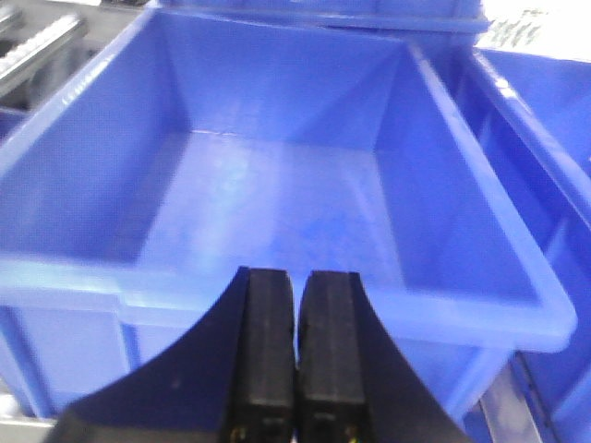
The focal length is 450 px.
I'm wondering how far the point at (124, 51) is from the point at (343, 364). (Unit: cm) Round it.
approximately 48 cm
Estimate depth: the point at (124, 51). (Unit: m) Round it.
approximately 0.49 m
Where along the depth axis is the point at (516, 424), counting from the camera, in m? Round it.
approximately 0.36 m
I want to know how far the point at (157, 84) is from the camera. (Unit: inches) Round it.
approximately 24 in
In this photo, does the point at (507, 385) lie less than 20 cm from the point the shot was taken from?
no
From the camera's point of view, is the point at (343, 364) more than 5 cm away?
yes
